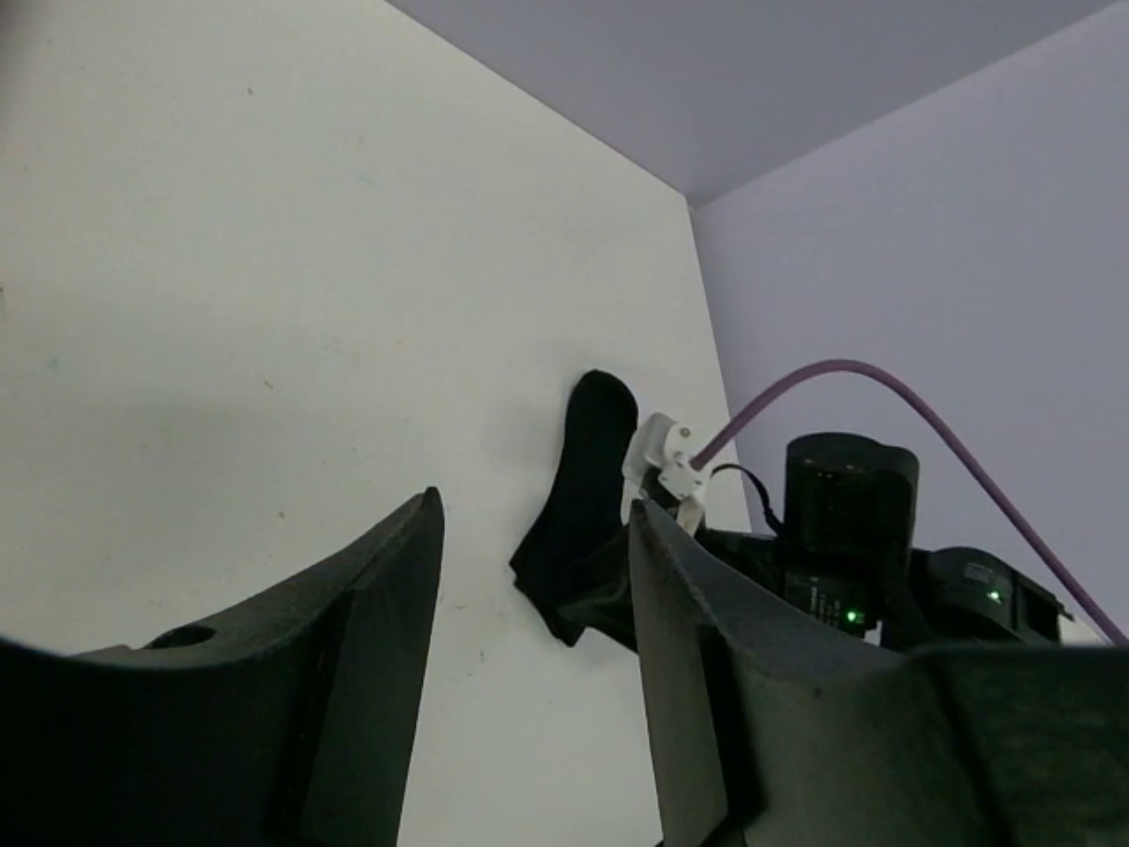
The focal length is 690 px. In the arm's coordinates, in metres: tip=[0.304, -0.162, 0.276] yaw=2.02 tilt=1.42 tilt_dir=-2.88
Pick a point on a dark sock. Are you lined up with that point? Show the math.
Dark sock: at (577, 521)
Spot straight below the gripper: (93, 627)
Offset right in the picture ≈ 0.328 m
Offset up in the picture ≈ 0.130 m
Picture right, in the arm's axes = (cos(yaw), sin(yaw)) = (cos(2.02), sin(2.02)) = (-0.434, 0.901)
Picture up, in the arm's axes = (-sin(yaw), cos(yaw)) = (-0.901, -0.434)
Move = offset right * picture right + offset up * picture up = 0.328 * (-0.434, 0.901) + 0.130 * (-0.901, -0.434) = (-0.259, 0.239) m
Target = tip + move = (0.304, -0.162) + (-0.259, 0.239) = (0.045, 0.077) m
Distance to move = sqrt((-0.259)^2 + 0.239^2) = 0.352 m
Lined up (within 0.02 m)? 0.352 >= 0.02, so no
